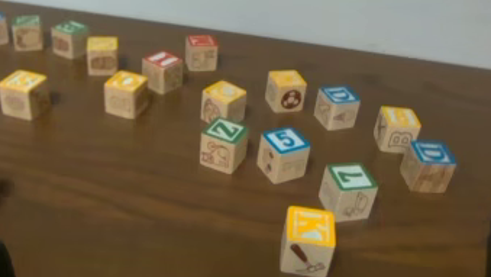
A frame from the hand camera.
A grasp on the yellow block at (307,235) requires a jaw opening of about 32 mm.
The yellow block at (307,235) lies at roughly 290 mm from the camera.
